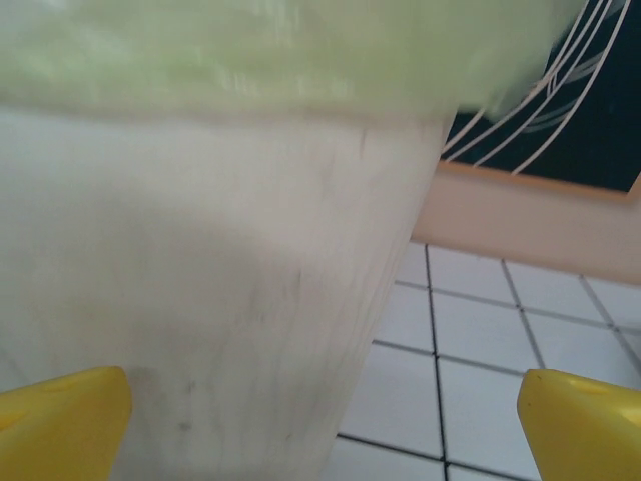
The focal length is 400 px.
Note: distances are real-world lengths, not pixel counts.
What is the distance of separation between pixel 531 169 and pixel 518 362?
22.9 cm

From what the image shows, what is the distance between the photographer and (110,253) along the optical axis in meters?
0.08

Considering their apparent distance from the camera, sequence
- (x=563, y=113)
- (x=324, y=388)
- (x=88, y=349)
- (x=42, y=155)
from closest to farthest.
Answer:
(x=42, y=155) → (x=88, y=349) → (x=324, y=388) → (x=563, y=113)

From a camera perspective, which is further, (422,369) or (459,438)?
(422,369)

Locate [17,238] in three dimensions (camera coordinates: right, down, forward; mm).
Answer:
(-58, -1, 76)

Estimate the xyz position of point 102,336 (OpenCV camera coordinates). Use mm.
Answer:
(-52, 22, 94)

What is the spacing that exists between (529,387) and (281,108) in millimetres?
81

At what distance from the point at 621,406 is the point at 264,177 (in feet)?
0.25

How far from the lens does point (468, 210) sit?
0.50 meters

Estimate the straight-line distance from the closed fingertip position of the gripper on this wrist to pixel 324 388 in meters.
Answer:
0.04

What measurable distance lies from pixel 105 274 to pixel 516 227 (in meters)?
0.51

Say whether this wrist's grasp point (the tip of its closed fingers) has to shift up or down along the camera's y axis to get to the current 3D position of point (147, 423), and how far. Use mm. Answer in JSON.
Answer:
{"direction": "down", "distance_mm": 19}

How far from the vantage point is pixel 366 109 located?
7.8cm

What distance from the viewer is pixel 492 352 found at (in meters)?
0.37

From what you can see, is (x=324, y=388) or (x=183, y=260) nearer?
(x=183, y=260)

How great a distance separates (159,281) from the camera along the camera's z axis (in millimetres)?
85

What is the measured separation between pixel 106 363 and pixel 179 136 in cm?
6.7

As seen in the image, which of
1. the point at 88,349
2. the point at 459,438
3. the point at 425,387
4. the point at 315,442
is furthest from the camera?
the point at 425,387

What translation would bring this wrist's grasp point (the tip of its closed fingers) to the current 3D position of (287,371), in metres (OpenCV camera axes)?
(-0.010, 0.004, 0.023)

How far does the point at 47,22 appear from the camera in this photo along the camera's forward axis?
5.2 cm

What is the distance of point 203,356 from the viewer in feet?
0.34

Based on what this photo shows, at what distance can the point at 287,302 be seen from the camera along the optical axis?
0.10m

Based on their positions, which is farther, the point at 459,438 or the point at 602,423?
the point at 459,438

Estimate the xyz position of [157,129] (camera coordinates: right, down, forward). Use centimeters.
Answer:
(-2.6, -1.8, 6.4)

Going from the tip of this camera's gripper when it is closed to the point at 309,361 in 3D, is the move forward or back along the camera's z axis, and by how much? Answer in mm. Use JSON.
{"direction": "forward", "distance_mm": 25}

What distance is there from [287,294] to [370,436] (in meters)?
0.23

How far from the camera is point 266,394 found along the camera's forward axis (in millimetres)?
120
